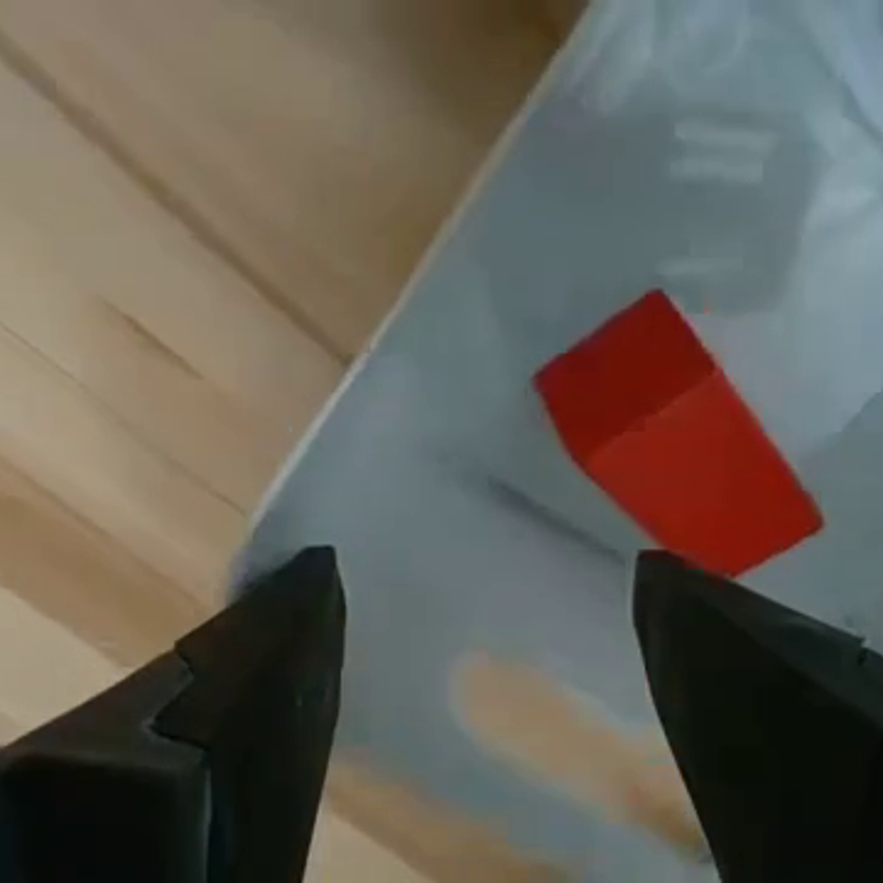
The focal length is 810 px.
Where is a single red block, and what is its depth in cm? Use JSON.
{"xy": [680, 435], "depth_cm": 13.6}
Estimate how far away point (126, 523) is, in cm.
19.2
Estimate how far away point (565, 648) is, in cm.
19.6
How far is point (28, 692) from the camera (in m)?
0.222
